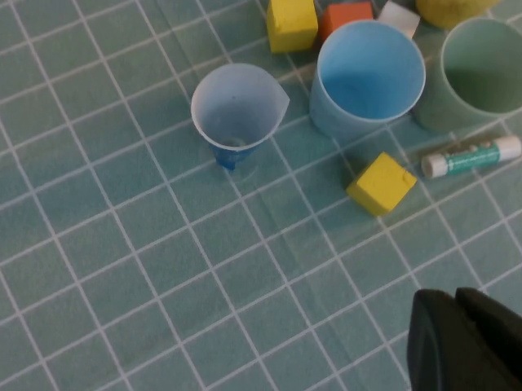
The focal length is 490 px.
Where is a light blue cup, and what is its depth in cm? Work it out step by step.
Pixel: (371, 77)
Edges: (310, 105), (417, 46)
Size in the image = sqrt((417 - 310)^2 + (105 - 46)^2) = 122 px
Real size ≈ 9.1 cm
Distance = focal length * real size / size in the image = 490 * 9.1 / 122 = 36.5 cm
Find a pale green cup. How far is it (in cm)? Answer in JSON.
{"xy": [481, 73], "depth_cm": 41.0}
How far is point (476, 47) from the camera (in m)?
0.391
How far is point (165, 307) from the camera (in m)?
0.388
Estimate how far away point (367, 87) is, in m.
0.413
